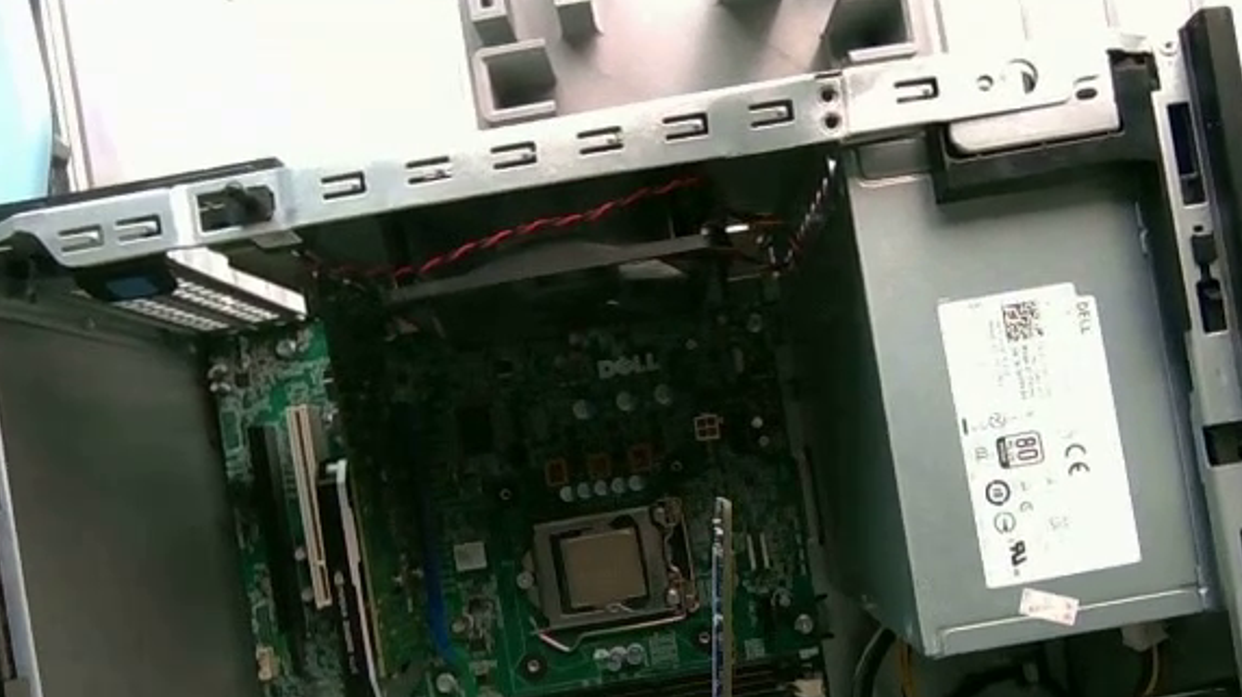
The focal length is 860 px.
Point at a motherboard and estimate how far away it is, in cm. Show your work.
Pixel: (478, 498)
Endpoints: (248, 595), (811, 525)
Size in the image = √((811 − 248)² + (595 − 525)²) = 567 px
Real size ≈ 24.6 cm
Depth = focal length × real size ÷ size in the image = 860 × 24.6 ÷ 567 = 37.3 cm
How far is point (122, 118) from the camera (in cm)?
38.6
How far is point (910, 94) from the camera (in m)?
0.218
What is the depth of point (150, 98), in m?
0.386
